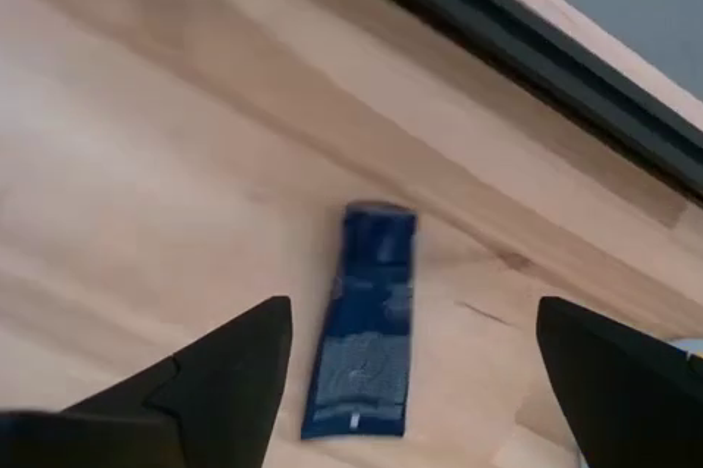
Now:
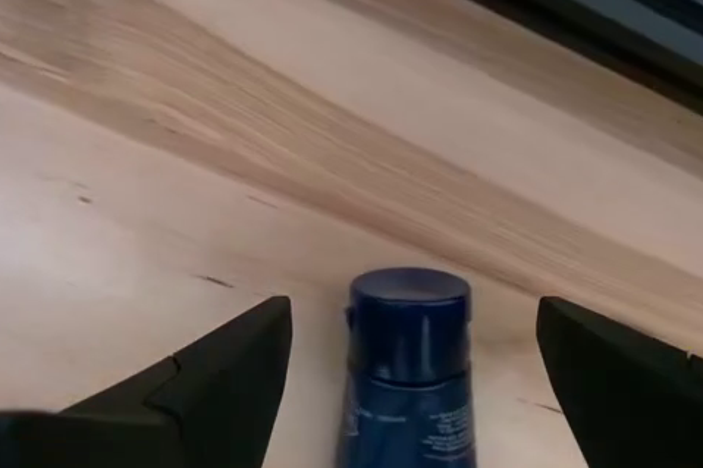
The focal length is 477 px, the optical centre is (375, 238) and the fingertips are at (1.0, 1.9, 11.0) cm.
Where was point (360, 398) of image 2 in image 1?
[345, 272]
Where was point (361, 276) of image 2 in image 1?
[350, 203]
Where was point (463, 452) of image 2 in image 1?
[405, 313]
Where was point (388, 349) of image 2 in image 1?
[366, 243]
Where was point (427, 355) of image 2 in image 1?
[389, 249]
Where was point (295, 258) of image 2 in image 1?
[310, 186]
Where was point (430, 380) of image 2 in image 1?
[390, 264]
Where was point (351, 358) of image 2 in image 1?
[342, 248]
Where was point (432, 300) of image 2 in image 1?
[394, 215]
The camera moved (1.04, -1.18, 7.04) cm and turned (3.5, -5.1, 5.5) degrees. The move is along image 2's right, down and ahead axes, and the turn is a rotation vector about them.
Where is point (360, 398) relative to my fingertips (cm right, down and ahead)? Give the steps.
In image 1: (345, 272)
Lens distortion: small
Corrected for the turn = (345, 272) rotated by (-3.5, 5.1, -5.5) degrees = (392, 302)
Parallax in y = 302 − 398 = -96 px
Pixels from centre = 302 − 238 = 64 px
Depth = (focal length × move down − pixels from centre × move ahead) ÷ parallax = (477 × (-1.18) − 64 × 7.04) ÷ (-96) = (-562.86 − 450.56) ÷ (-96) = -1013.42 ÷ (-96) = 10.6 cm
Right of the camera = (x − centre x) × depth ÷ focal length = (360 − 375) × 10.6 ÷ 477 = -0.3 cm
Down from the camera = (y − centre y) × depth ÷ focal length = (398 − 238) × 10.6 ÷ 477 = 3.6 cm
Offset = (right, down, depth) − fingertips = (-0.3, 3.6, 10.6) − (1.0, 1.9, 11.0) = (-1.3, 1.7, -0.4) cm
Between the fingers? maybe
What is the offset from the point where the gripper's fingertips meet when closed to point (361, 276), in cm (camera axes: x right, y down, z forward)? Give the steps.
In image 1: (350, 203)
Lens distortion: small
Corrected for the turn = (350, 203) rotated by (-3.5, 5.1, -5.5) degrees = (391, 233)
Parallax in y = 233 − 276 = -43 px
Pixels from centre = 233 − 238 = -5 px
Depth = (focal length × move down − pixels from centre × move ahead) ÷ parallax = (477 × (-1.18) − (-5) × 7.04) ÷ (-43) = (-562.86 − (-35.2)) ÷ (-43) = -527.66 ÷ (-43) = 12.3 cm
Right of the camera = (x − centre x) × depth ÷ focal length = (361 − 375) × 12.3 ÷ 477 = -0.4 cm
Down from the camera = (y − centre y) × depth ÷ focal length = (276 − 238) × 12.3 ÷ 477 = 1.0 cm
Offset = (right, down, depth) − fingertips = (-0.4, 1.0, 12.3) − (1.0, 1.9, 11.0) = (-1.4, -0.9, 1.3) cm
Between the fingers? no
